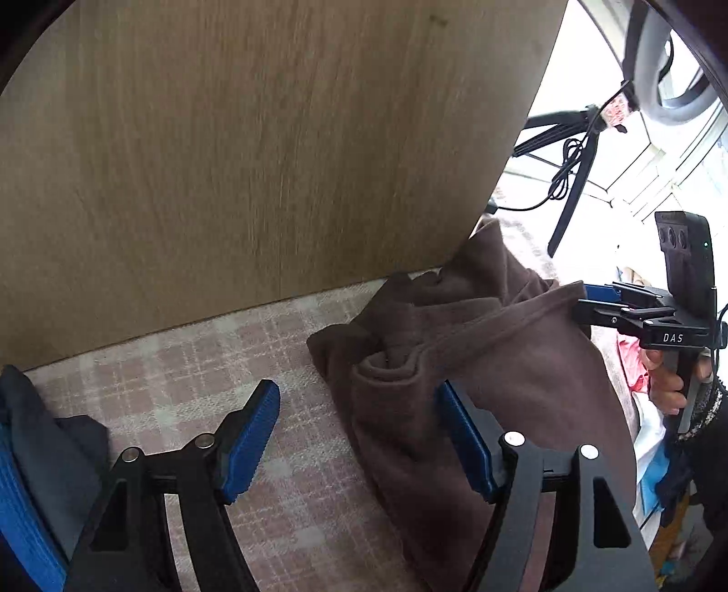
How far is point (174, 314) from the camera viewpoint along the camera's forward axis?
0.117 metres

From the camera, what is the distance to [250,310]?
13.5 centimetres

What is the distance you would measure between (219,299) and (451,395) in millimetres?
113

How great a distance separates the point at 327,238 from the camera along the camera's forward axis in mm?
132

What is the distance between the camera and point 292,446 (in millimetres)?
112

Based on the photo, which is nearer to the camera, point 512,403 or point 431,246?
point 512,403

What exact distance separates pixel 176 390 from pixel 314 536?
3.65 inches

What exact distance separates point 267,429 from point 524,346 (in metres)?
0.143

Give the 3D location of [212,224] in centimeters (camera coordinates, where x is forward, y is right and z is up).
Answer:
(9.9, -5.9, 3.3)

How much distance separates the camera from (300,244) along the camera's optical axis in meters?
0.127

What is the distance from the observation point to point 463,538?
0.086 meters

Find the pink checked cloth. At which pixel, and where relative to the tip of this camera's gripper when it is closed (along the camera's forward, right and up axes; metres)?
[191,364], offset (-0.017, -0.078, 0.008)

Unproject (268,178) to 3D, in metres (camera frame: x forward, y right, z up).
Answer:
(0.097, -0.035, 0.050)

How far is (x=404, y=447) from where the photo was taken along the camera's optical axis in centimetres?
11.1

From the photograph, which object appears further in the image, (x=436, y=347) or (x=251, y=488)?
(x=436, y=347)

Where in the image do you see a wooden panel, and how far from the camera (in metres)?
[254,150], 0.086 metres

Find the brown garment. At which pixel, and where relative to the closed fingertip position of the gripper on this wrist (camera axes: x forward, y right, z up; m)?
(477, 364), offset (0.005, 0.063, 0.005)

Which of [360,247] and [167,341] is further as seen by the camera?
[360,247]

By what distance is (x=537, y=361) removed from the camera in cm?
14.0

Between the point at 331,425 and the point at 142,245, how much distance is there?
0.378 ft
